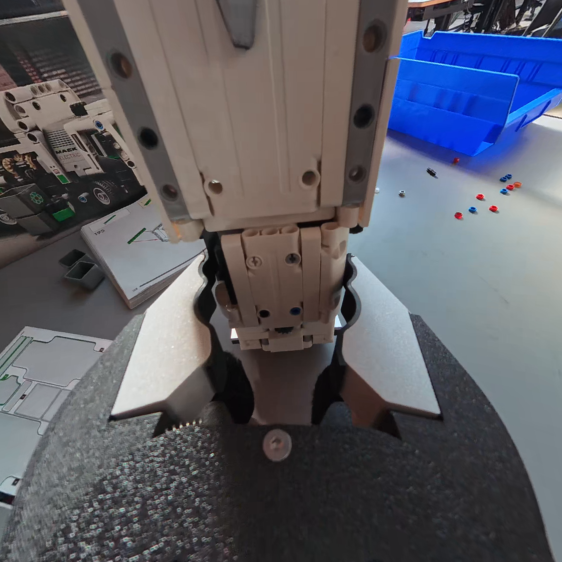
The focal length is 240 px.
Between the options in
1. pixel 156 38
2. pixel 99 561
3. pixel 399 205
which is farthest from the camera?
pixel 399 205

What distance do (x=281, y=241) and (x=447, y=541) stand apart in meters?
0.086

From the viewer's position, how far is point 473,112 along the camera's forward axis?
34.1cm

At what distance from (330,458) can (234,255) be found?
0.075m

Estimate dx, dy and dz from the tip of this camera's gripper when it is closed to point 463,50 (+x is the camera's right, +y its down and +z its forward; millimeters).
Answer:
(352, -431, 302)

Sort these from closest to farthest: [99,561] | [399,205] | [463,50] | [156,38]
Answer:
1. [99,561]
2. [156,38]
3. [399,205]
4. [463,50]

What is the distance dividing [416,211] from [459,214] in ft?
0.154

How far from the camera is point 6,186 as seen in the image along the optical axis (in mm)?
264

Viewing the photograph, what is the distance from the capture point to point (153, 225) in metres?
0.320

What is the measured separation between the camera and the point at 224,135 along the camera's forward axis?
0.071 m

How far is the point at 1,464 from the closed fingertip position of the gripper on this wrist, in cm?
25.2

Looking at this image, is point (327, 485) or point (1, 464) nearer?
point (327, 485)

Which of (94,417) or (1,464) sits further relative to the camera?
(1,464)

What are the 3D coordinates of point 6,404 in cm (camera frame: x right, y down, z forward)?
(-22.9, 10.3, 19.7)

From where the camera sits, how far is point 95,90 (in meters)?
0.272

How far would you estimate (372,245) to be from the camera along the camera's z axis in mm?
275

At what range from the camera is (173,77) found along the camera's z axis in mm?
62

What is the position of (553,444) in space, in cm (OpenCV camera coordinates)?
(17.9, 10.7, 15.5)

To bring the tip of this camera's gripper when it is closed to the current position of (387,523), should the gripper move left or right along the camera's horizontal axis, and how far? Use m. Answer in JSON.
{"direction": "right", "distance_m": 0.018}

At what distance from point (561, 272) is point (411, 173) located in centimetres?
21.5

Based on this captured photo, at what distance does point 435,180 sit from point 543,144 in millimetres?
212

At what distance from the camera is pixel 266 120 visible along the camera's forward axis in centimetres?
6.9

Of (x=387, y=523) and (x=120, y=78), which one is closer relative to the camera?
(x=387, y=523)

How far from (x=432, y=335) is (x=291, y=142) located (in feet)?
0.259

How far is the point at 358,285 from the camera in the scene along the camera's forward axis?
107 mm

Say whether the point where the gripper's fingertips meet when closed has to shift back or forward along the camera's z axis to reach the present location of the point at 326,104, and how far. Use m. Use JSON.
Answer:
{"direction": "back", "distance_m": 0.086}

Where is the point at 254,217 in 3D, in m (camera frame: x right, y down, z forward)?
(-0.010, -0.023, 0.087)
